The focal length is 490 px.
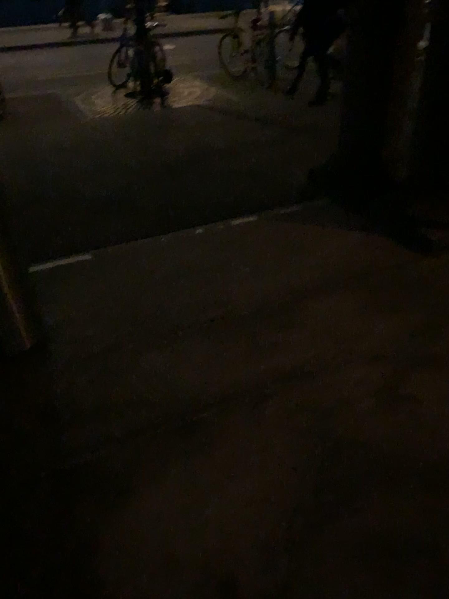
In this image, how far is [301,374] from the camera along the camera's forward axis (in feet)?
6.49

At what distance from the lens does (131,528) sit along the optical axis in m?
1.46

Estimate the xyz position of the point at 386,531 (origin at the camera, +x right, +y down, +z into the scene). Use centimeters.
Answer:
(47, 69, 143)

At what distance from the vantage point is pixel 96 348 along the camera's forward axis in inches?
84.9

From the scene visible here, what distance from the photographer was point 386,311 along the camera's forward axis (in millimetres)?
2295

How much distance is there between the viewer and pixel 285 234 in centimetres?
300

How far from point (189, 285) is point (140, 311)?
12.1 inches

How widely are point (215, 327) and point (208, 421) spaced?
1.79ft

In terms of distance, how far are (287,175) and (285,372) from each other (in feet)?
9.07

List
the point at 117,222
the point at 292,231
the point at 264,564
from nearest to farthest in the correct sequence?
the point at 264,564 → the point at 292,231 → the point at 117,222

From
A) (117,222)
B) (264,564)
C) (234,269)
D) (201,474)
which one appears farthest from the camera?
(117,222)

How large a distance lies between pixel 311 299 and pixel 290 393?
631 millimetres

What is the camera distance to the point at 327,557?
54.1 inches

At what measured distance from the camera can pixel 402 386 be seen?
1904 millimetres

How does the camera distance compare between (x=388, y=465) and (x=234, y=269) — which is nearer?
(x=388, y=465)

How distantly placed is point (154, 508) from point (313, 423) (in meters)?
0.62

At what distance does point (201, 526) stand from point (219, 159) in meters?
3.93

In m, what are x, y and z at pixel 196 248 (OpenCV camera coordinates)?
(-0.16, -0.26, 2.89)

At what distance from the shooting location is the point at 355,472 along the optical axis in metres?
1.60

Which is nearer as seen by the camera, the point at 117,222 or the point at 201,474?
the point at 201,474

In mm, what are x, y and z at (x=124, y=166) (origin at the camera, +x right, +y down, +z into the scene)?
(-954, -1215, 4738)

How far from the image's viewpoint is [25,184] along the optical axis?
4.36m
